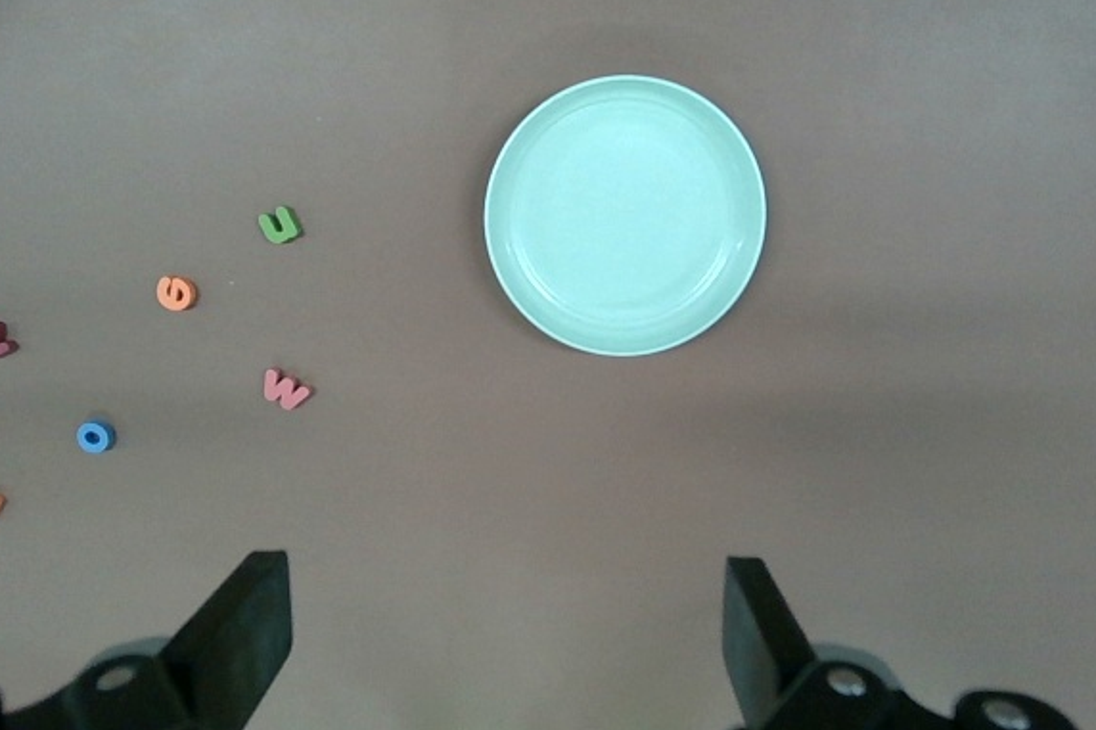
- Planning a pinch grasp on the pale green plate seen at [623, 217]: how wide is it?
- Around 199 millimetres across.
